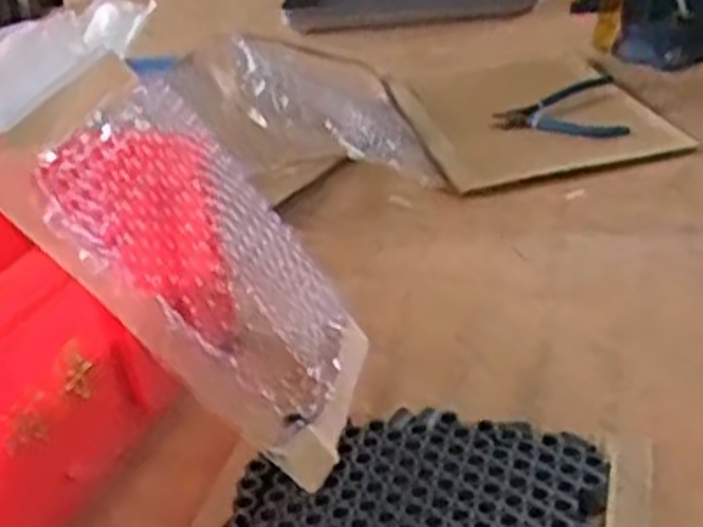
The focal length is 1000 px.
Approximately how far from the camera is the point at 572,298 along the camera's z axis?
728 millimetres

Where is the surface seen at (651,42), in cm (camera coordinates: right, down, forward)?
(38.8, -28.6, 129.5)

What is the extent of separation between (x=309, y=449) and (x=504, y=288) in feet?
0.838

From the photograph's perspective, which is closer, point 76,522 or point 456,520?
point 456,520

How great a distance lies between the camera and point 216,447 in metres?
0.615

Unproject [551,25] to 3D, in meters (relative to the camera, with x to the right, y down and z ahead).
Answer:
(0.267, -0.318, 1.338)

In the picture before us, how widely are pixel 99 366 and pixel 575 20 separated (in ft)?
2.992

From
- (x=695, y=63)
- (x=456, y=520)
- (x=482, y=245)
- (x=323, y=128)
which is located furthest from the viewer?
(x=695, y=63)

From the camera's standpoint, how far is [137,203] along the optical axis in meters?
0.576

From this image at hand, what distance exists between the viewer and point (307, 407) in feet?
1.797

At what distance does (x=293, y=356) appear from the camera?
562 millimetres

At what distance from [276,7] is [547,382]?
1.080m

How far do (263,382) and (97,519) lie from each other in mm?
138

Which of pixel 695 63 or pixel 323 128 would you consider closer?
pixel 323 128

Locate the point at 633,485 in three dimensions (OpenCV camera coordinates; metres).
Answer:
(0.151, 0.119, 0.535)

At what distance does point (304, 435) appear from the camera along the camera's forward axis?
1.775 feet

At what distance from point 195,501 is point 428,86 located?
101.3 cm

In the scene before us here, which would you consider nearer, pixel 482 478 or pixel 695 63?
pixel 482 478

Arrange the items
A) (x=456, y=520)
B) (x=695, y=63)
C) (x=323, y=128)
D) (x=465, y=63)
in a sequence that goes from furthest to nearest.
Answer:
(x=465, y=63), (x=695, y=63), (x=323, y=128), (x=456, y=520)

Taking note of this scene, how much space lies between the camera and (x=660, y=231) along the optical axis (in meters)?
0.848

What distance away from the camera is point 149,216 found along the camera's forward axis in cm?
57.3

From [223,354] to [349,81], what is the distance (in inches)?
29.53

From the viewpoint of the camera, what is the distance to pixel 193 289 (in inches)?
21.67
